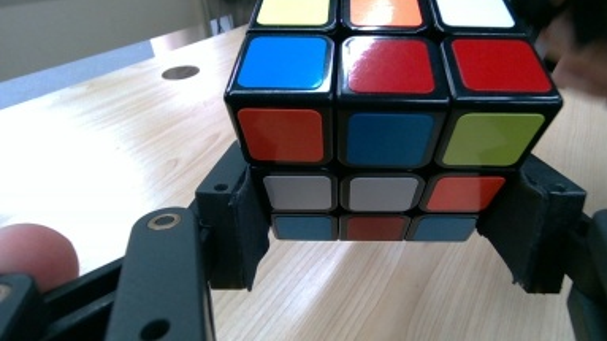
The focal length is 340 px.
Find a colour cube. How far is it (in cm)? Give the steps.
Location: (393, 99)
Edge pixels: (225, 100), (560, 100)
Apparent size = 560 - 225 = 335 px
True size ≈ 6.2 cm
Depth = focal length * true size / apparent size = 340 * 6.2 / 335 = 6.3 cm
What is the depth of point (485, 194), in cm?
8.6
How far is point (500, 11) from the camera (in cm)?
7.5
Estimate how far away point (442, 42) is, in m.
0.070
